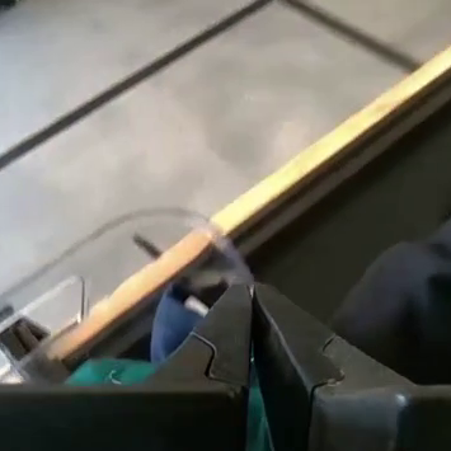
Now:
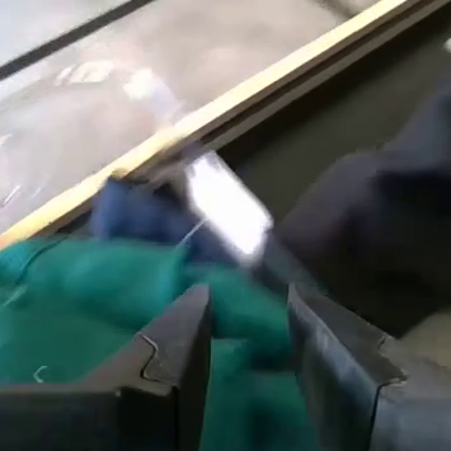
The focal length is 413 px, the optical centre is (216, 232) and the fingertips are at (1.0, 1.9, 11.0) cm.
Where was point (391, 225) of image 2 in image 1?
[448, 321]
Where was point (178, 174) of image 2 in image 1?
[220, 276]
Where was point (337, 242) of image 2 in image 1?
[392, 336]
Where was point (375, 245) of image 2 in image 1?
[432, 343]
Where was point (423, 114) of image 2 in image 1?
out of view
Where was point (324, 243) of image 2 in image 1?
[378, 337]
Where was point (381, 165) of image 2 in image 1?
[432, 261]
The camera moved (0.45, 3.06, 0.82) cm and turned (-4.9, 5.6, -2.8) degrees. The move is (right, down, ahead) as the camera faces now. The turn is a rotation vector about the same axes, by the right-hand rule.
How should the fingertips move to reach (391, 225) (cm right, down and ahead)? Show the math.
Match in image 1: (448, 321)
Lens distortion: small
With the camera's turn undone = (448, 321) rotated by (4.9, -5.6, 2.8) degrees = (391, 291)
Disparity in y = 291 - 225 = 66 px
Pixels from centre = 291 - 232 = 59 px
Depth = (focal length · move down - pixels from centre · move ahead) / disparity = (413 · 3.06 - 59 · 0.82) / 66 = (1263.78 - 48.38) / 66 = 1215.4 / 66 = 18.4 cm
Right of the camera = (x - centre x) · depth / focal length = (391 - 216) · 18.4 / 413 = 7.8 cm
Down from the camera = (y - centre y) · depth / focal length = (225 - 232) · 18.4 / 413 = -0.3 cm
Offset = (right, down, depth) - fingertips = (7.8, -0.3, 18.4) - (1.0, 1.9, 11.0) = (6.8, -2.2, 7.4) cm
Between the fingers? no
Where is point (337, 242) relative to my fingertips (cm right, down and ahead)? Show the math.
Match in image 1: (392, 336)
Lens distortion: small
With the camera's turn undone = (392, 336) rotated by (4.9, -5.6, 2.8) degrees = (339, 303)
Disparity in y = 303 - 242 = 61 px
Pixels from centre = 303 - 232 = 71 px
Depth = (focal length · move down - pixels from centre · move ahead) / disparity = (413 · 3.06 - 71 · 0.82) / 61 = (1263.78 - 58.22) / 61 = 1205.56 / 61 = 19.8 cm
Right of the camera = (x - centre x) · depth / focal length = (337 - 216) · 19.8 / 413 = 5.8 cm
Down from the camera = (y - centre y) · depth / focal length = (242 - 232) · 19.8 / 413 = 0.5 cm
Offset = (right, down, depth) - fingertips = (5.8, 0.5, 19.8) - (1.0, 1.9, 11.0) = (4.8, -1.4, 8.8) cm
Between the fingers? no
